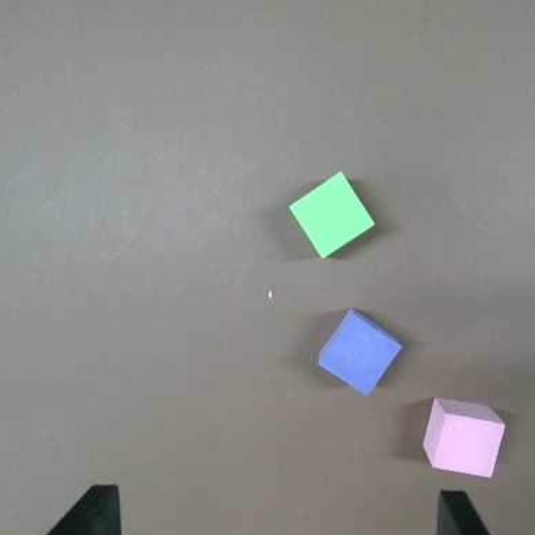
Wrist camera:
In this photo, which edge of the pale pink block @ (466, 432) faces toward the green block @ (332, 216): left or right?
left
Is the gripper's right side, from the camera's view, the side facing the purple block @ (360, 350)?
yes
With the camera turned upside down around its lens axis, which side of the pale pink block @ (466, 432) would the green block @ (332, 216) be on, right or left?
right
Someone facing the camera is told to glance toward the purple block @ (360, 350). With 12 o'clock straight ahead, should they glance nearer 3 o'clock or 9 o'clock?
9 o'clock
